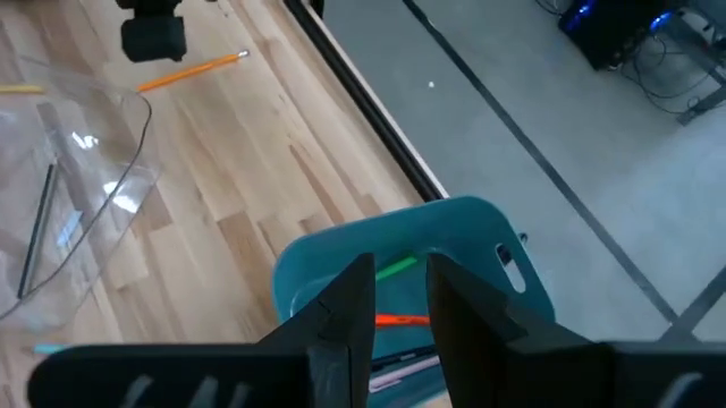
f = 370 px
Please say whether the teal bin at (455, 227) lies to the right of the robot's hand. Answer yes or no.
Yes.
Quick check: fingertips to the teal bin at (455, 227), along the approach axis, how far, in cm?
33.6
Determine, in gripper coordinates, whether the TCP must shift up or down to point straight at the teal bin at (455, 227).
down
